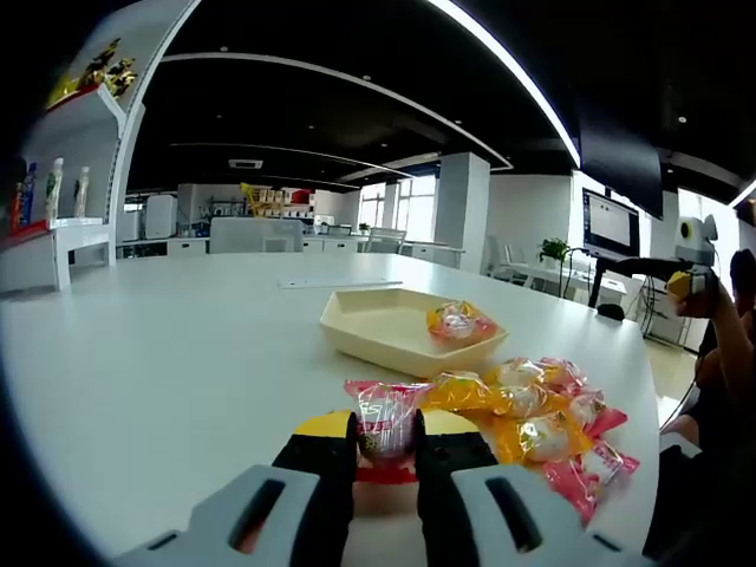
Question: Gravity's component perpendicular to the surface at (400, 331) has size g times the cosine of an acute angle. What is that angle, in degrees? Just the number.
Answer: 2

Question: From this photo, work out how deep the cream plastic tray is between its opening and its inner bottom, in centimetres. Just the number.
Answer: 2.9

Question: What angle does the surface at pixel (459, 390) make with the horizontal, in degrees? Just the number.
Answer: 19

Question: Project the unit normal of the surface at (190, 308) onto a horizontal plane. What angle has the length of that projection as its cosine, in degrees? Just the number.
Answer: 90

